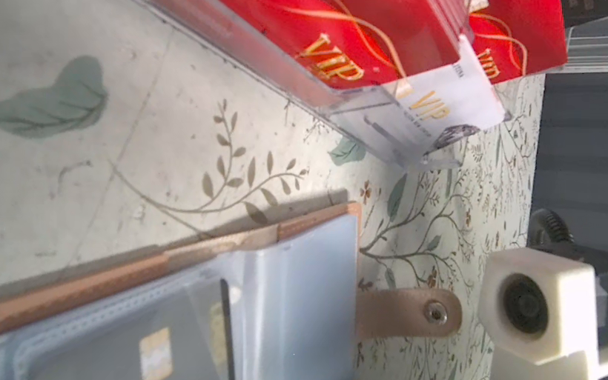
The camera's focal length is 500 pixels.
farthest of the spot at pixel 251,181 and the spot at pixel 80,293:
The spot at pixel 251,181.
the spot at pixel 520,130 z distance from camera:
57.5 cm.
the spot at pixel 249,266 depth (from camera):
15.1 cm.
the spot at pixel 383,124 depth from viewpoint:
20.1 cm.
